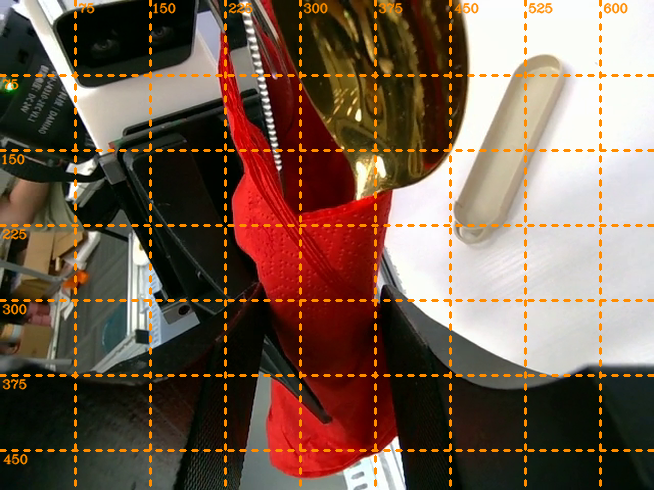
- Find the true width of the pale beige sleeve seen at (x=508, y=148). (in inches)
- about 2.1 inches
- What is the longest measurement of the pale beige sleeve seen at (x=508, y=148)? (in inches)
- about 8.3 inches
